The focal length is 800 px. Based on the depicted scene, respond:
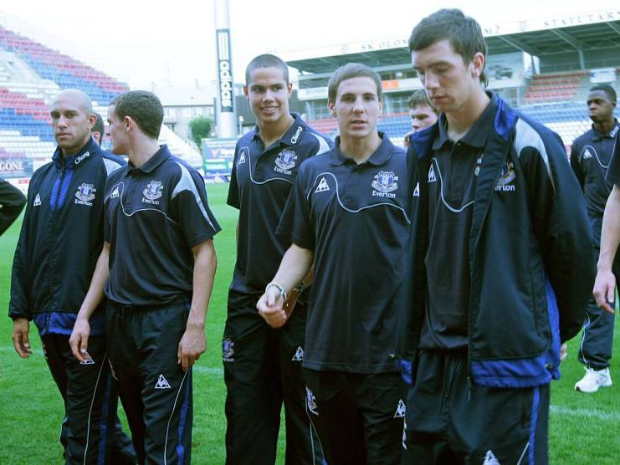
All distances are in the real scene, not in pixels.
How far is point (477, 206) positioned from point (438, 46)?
20.1 inches

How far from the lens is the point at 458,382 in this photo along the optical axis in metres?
2.56

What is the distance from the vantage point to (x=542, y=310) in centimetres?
248

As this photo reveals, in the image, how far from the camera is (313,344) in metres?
3.47

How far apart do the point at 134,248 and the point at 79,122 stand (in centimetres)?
109

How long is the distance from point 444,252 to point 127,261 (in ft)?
6.52

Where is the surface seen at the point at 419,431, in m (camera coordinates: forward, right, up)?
(2.66, 0.36, -0.66)

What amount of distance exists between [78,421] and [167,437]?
697 mm

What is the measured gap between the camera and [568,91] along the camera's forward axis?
50429 mm

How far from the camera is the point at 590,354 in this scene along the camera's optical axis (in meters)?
6.25

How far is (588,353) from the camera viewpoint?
626 centimetres

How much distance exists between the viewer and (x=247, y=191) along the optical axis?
13.9ft

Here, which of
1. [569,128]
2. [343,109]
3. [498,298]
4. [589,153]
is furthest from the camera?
[569,128]

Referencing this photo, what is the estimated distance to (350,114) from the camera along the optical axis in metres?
3.58

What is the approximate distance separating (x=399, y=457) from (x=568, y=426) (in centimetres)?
243

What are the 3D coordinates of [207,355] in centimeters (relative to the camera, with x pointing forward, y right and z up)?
(811, -105, -126)

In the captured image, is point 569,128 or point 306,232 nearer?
point 306,232

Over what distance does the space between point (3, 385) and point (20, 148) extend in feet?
131

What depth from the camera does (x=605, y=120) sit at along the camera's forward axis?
6.70 m

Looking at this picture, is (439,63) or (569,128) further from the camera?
(569,128)

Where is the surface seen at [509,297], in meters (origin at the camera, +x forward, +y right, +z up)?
(2.44, 0.61, -0.20)

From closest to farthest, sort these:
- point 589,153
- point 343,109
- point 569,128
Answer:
point 343,109 < point 589,153 < point 569,128

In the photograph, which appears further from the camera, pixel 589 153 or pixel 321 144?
pixel 589 153
